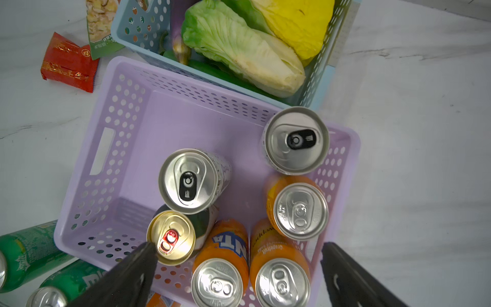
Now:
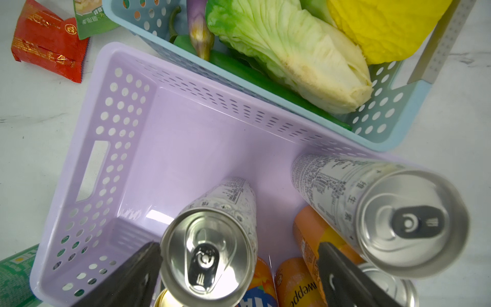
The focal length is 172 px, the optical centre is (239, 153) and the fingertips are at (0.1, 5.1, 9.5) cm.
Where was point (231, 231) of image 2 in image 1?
[202, 162]
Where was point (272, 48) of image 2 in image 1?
[226, 52]
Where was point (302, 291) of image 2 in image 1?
[264, 231]
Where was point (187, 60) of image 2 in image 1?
[171, 66]
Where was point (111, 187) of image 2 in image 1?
[116, 169]
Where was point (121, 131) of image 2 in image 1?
[123, 123]
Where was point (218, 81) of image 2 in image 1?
[192, 77]
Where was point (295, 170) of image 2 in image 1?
[259, 144]
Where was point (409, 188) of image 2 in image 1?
[295, 119]
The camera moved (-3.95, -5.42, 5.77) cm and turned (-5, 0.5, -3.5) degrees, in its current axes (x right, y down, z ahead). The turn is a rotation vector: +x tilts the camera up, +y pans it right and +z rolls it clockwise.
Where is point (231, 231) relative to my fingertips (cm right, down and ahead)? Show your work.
Same point in image 1: (202, 162)
Lens distortion: small
Without the rotation = (202, 162) rotated by (5, -0.5, 3.5) degrees = (200, 145)
Shift in y = 145 - 231 = -86 px
Pixels from centre = 145 - 153 = -8 px
Depth = (focal length × move down - pixels from centre × move ahead) / shift = (172 × (-5.42) - (-8) × 5.77) / (-86) = (-932.24 - (-46.16)) / (-86) = -886.08 / (-86) = 10.3 cm
Right of the camera ≈ -0.5 cm
Down from the camera ≈ 4.3 cm
From the fingertips = (right, down, depth) - fingertips = (-0.5, 4.3, 10.3) - (0.1, 5.1, 9.5) = (-0.6, -0.8, 0.8) cm
Would closing now pinch that exact spot? maybe
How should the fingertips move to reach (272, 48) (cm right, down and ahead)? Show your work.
Same point in image 1: (226, 52)
Lens distortion: small
Without the rotation = (226, 52) rotated by (5, -0.5, 3.5) degrees = (231, 30)
Shift in x = 231 - 272 = -41 px
Pixels from centre = 231 - 239 = -8 px
Depth = (focal length × move right - pixels from centre × move ahead) / shift = (172 × (-3.95) - (-8) × 5.77) / (-41) = (-679.4 - (-46.16)) / (-41) = -633.24 / (-41) = 15.4 cm
Right of the camera ≈ 3.0 cm
Down from the camera ≈ -8.8 cm
From the fingertips = (right, down, depth) - fingertips = (3.0, -8.8, 15.4) - (0.1, 5.1, 9.5) = (2.9, -13.9, 5.9) cm
Would closing now pinch that exact spot? no
